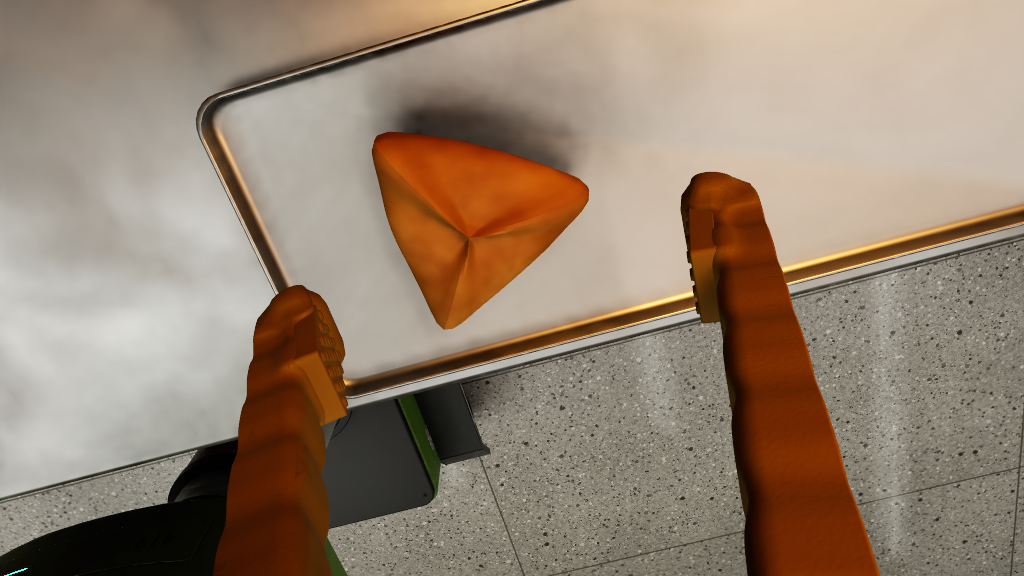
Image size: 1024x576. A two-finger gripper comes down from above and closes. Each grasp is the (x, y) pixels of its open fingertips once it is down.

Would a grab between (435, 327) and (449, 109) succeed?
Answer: Yes

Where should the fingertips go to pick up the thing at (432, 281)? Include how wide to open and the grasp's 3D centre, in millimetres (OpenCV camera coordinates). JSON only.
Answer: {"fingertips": [[430, 102], [502, 305]], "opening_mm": 79, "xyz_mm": [-15, -28, 227]}

